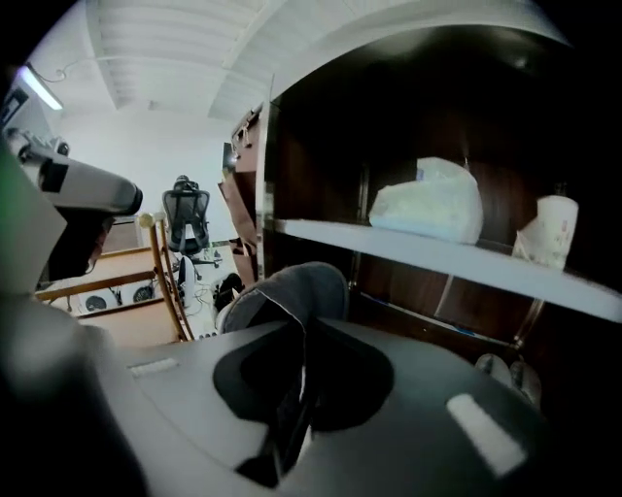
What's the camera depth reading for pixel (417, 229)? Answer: approximately 15.4 centimetres
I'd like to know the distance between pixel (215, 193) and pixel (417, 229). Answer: approximately 317.6 centimetres
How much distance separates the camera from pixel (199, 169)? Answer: approximately 217.2 centimetres
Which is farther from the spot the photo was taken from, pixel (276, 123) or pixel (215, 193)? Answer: pixel (215, 193)
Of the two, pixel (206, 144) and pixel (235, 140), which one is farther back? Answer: pixel (206, 144)
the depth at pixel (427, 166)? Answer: approximately 36.2 centimetres
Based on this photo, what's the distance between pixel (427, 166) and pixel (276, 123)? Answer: approximately 46.3 centimetres
